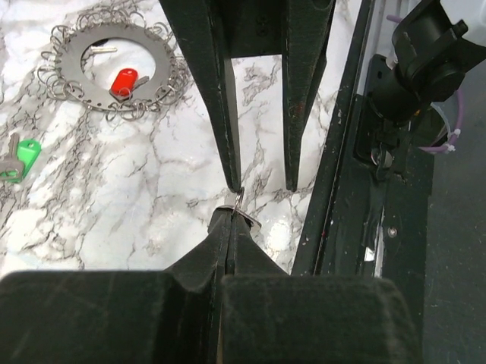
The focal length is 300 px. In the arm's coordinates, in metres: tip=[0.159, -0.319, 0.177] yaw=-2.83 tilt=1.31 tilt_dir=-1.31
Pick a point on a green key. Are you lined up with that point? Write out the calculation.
Green key: at (27, 154)
Spot straight below the gripper: (208, 271)
Gap right in the picture ≈ -0.190 m
Gap up in the picture ≈ 0.109 m
Picture right, in the arm's axes = (cos(yaw), sin(yaw)) = (cos(-2.83), sin(-2.83)) = (-0.952, -0.307)
Picture up, in the arm's axes = (-sin(yaw), cos(yaw)) = (0.307, -0.952)
Move = gap right × picture right + gap up × picture up = -0.190 × (-0.952, -0.307) + 0.109 × (0.307, -0.952) = (0.214, -0.045) m
Goal = tip + move = (0.159, -0.319) + (0.214, -0.045) = (0.373, -0.364) m
Distance to move = √(0.214² + (-0.045)²) = 0.219 m
Lined up (within 0.02 m)? 0.219 ≥ 0.02, so no
